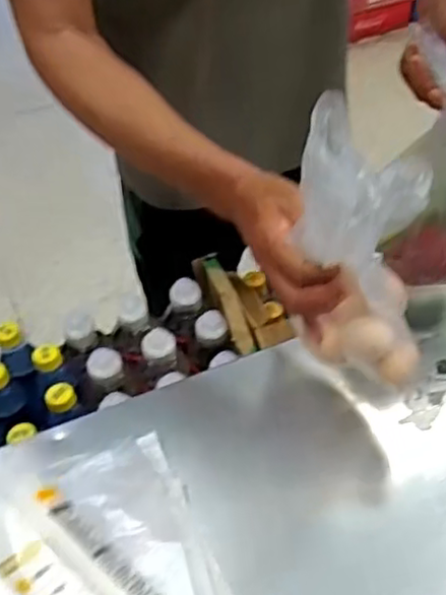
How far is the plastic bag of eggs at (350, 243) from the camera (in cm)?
58.0
